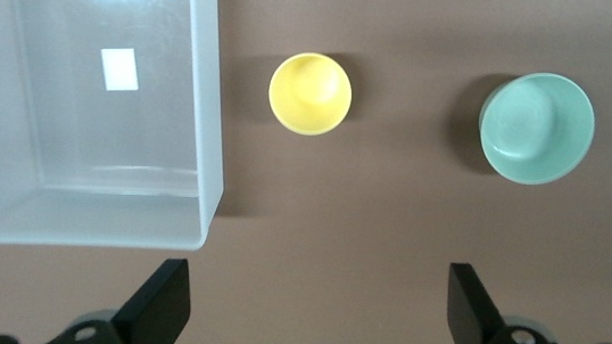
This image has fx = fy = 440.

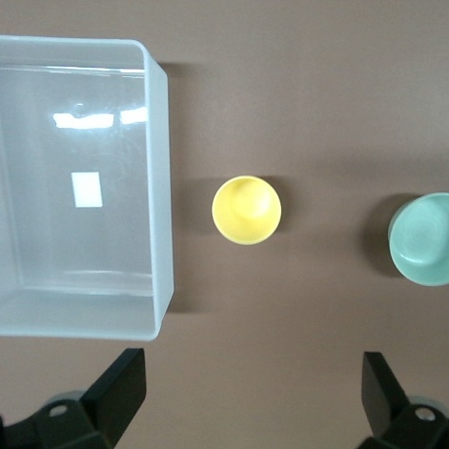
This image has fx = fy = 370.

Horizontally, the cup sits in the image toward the right.
